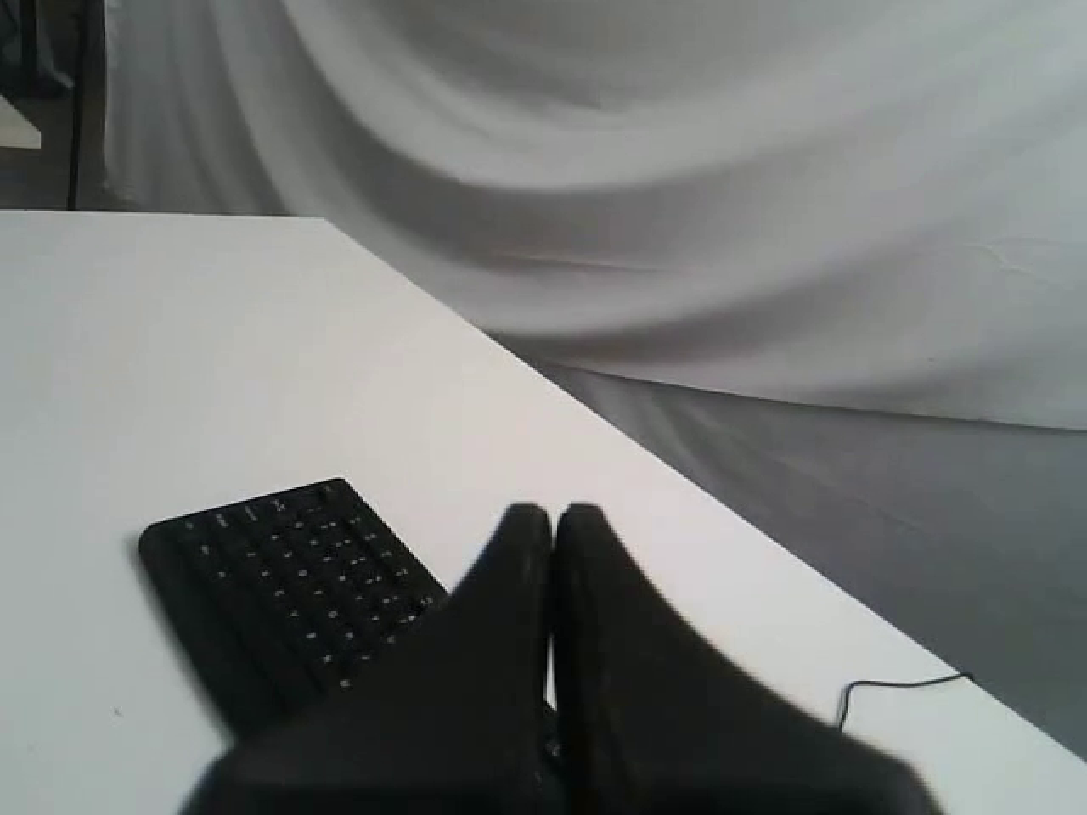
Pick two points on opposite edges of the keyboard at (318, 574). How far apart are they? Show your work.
Real size ≈ 14.7 cm
Edge pixels: (180, 641), (396, 537)
Size in pixels = √((396 - 180)² + (641 - 537)²) = 240 px
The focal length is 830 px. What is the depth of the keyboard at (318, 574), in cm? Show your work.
Depth = focal length × real size / size in pixels = 830 × 14.7 / 240 = 50.8 cm
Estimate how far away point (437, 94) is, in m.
1.55
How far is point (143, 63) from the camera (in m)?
2.09
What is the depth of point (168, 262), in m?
0.91
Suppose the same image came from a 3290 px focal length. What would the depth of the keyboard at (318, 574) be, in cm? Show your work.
Depth = focal length × real size / size in pixels = 3290 × 14.7 / 240 = 201.5 cm
